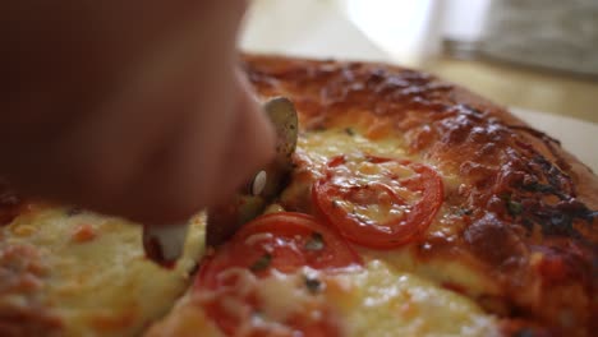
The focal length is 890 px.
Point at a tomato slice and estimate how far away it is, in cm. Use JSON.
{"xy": [378, 199], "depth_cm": 35.9}
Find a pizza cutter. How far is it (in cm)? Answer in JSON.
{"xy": [242, 199], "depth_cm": 35.0}
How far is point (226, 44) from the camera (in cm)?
27.0
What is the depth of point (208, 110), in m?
0.27
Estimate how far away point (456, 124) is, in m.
0.41
